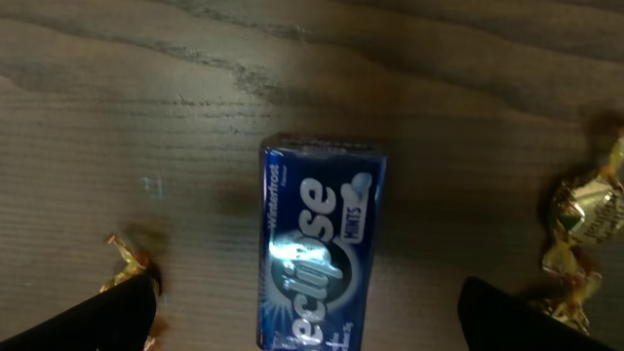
Compared with panning left, does panning the camera right carry more or less chance of the gold-wrapped candy at (575, 234) blocking the middle of the view? Answer: More
If this photo were cropped to just its right half, would most of the gold-wrapped candy at (575, 234) survive the crop? Answer: Yes
